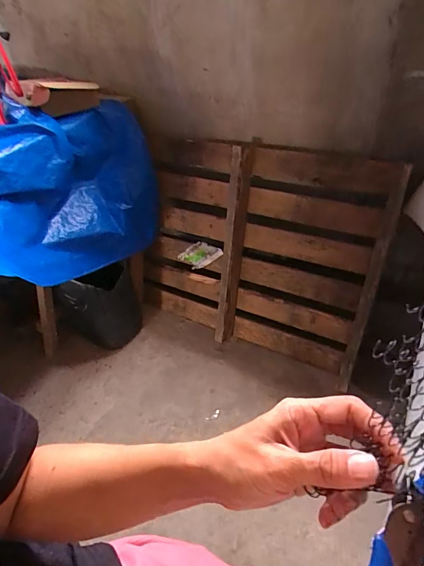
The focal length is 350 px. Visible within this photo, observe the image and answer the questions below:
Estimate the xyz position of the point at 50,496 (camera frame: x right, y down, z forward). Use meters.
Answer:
(-0.128, 0.169, 0.278)

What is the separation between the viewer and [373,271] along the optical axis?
1061 millimetres

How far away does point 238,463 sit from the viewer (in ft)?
0.716

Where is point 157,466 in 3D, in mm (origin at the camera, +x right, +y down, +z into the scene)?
(-40, 133, 254)

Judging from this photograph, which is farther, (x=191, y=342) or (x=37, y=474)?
(x=191, y=342)

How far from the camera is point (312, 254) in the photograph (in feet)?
3.804

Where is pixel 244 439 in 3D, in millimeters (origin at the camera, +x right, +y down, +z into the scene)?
(21, 102, 228)

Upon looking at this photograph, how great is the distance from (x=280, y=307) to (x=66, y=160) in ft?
2.783

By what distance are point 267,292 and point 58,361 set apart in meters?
0.854

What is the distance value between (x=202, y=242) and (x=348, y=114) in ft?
2.092

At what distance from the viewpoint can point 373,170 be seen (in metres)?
0.979

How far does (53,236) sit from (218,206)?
1.828ft

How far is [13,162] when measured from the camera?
930 mm

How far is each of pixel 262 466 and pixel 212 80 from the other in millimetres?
1149

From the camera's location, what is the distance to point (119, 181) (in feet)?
4.047

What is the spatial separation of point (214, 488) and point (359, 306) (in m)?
0.994

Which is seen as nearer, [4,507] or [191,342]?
[4,507]

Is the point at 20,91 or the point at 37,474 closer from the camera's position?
the point at 37,474

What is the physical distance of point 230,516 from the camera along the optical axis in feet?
3.192

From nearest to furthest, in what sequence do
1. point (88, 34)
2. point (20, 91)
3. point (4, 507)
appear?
point (4, 507)
point (20, 91)
point (88, 34)

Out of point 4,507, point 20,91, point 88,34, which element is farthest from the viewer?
point 88,34

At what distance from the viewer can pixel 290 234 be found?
1169 millimetres

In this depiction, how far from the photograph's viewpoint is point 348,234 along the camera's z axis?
1.074 meters
